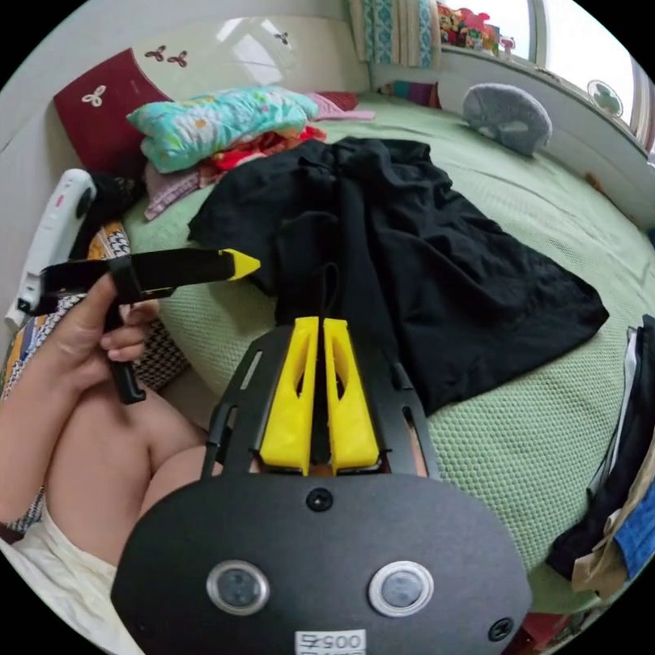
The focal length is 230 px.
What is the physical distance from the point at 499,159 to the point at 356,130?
44.1 cm

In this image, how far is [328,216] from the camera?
228 millimetres

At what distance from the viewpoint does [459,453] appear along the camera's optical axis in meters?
0.15

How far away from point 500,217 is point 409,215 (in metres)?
0.20

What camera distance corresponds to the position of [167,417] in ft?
0.74

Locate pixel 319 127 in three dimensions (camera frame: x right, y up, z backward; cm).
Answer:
(-2.7, 65.6, -57.2)

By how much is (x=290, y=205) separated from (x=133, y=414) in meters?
0.33

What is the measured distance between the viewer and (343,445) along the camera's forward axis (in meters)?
0.06

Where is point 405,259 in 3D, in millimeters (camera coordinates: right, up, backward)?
(80, 70, -218)

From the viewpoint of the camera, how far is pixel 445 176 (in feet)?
0.87

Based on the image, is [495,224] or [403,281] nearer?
[403,281]

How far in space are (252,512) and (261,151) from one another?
643 millimetres

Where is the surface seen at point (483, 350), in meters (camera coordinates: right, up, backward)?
(0.152, -0.023, -0.188)

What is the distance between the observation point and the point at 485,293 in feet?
0.65

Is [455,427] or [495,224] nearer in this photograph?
[455,427]

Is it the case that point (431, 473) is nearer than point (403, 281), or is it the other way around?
point (431, 473)

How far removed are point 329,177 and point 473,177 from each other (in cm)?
32.2

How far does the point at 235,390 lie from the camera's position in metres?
0.08

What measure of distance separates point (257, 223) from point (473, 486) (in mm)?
368

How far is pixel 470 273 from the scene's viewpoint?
222 millimetres

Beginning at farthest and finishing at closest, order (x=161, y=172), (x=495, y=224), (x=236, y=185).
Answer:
(x=161, y=172) → (x=236, y=185) → (x=495, y=224)

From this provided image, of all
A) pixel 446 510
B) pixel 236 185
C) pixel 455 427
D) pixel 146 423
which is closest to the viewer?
pixel 446 510

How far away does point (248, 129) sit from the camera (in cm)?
37.9
